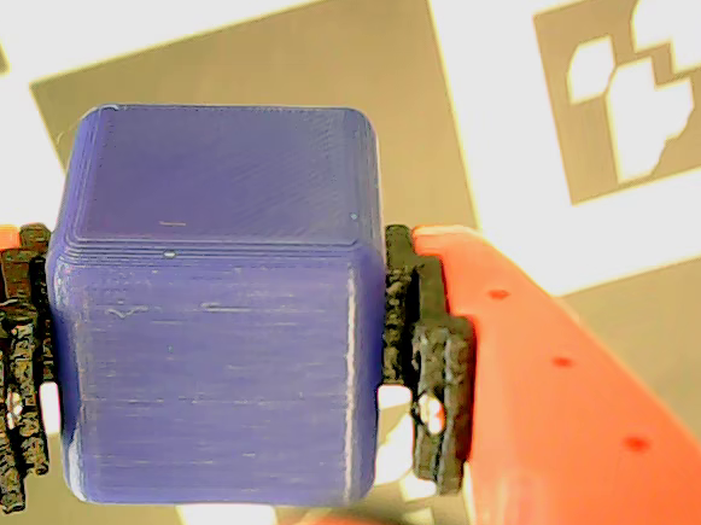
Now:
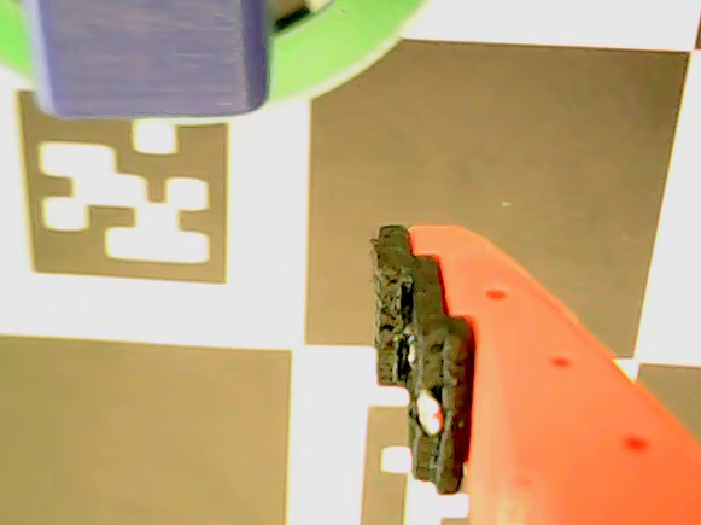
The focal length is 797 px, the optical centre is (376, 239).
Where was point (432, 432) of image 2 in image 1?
on the gripper
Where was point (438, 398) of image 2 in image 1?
on the gripper
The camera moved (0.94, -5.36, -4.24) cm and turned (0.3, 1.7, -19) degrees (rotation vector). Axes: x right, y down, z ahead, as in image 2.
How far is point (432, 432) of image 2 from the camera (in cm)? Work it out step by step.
Match in image 1: it moves with the camera, so can't triangulate
Depth by eye: about 9.9 cm
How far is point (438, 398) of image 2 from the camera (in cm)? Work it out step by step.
Match in image 1: it moves with the camera, so can't triangulate
Depth by eye: about 9.9 cm
